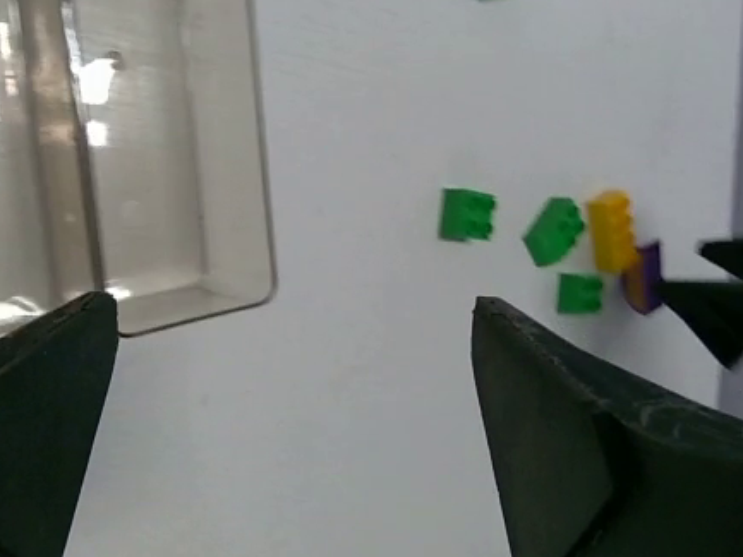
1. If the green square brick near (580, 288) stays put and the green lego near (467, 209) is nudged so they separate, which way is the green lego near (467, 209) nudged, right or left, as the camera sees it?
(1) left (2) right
1
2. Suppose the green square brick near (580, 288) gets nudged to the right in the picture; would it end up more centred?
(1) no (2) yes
1
